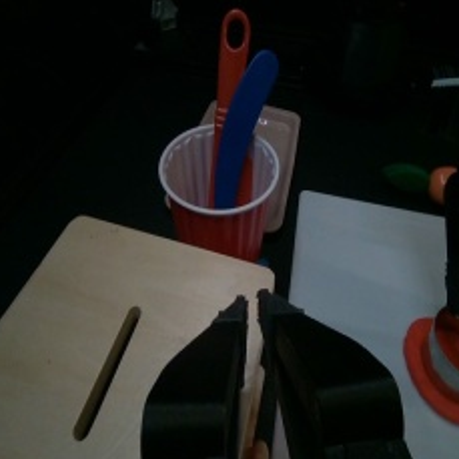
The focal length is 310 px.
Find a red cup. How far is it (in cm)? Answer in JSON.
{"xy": [223, 233], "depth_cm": 23.3}
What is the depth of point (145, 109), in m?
0.494
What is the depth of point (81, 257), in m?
0.194
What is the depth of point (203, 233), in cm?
23.1
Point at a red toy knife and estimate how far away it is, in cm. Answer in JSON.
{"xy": [231, 59], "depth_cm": 25.9}
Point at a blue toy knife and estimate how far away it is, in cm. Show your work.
Pixel: (251, 119)
Opposite edges: (226, 123), (252, 132)
Size in pixels = sqrt((252 - 226)**2 + (132 - 123)**2) = 28 px
True size ~ 2.4 cm
Distance from the camera = focal length * true size / size in pixels = 310 * 2.4 / 28 = 26.6 cm
